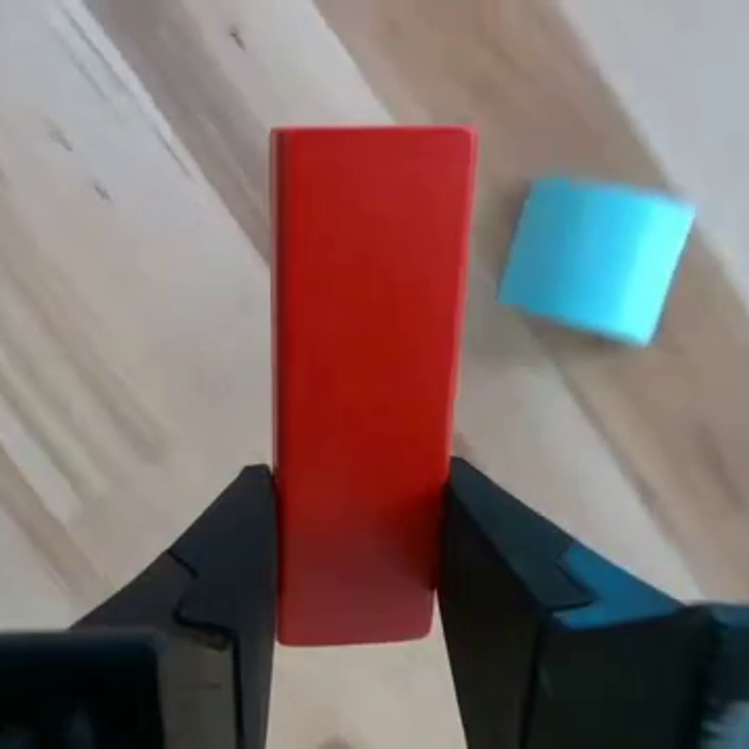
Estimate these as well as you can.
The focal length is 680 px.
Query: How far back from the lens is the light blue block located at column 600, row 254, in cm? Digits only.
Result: 14.5
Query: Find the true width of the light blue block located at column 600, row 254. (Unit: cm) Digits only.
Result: 3.5
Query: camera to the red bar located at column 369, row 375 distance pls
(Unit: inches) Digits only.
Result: 3.3
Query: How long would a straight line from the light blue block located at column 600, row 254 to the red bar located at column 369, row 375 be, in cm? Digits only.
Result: 8.7
